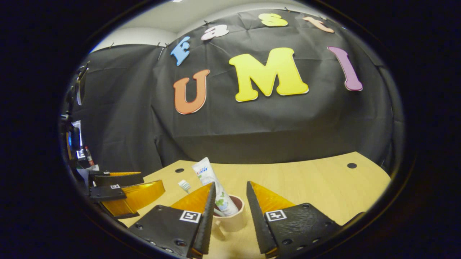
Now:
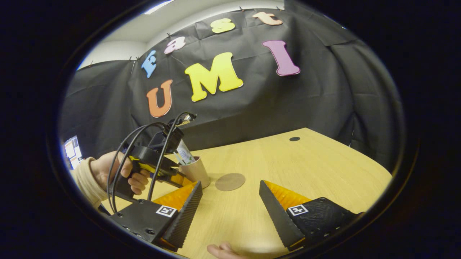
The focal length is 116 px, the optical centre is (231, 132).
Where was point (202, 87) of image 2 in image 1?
[252, 84]
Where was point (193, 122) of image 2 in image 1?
[236, 129]
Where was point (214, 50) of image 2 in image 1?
[267, 43]
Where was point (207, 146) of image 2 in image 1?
[249, 162]
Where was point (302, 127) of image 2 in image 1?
[353, 151]
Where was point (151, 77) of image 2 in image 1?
[182, 65]
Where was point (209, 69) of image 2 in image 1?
[263, 63]
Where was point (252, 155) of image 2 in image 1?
[316, 188]
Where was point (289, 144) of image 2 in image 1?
[348, 171]
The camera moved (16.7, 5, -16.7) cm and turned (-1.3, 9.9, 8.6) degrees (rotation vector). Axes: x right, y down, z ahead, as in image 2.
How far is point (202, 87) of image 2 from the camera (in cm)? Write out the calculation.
In image 1: (252, 84)
Lens distortion: too large to triangulate
Depth ≈ 69.2 cm
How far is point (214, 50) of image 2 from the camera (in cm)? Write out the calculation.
In image 1: (267, 43)
Lens distortion: too large to triangulate
Depth ≈ 60.8 cm
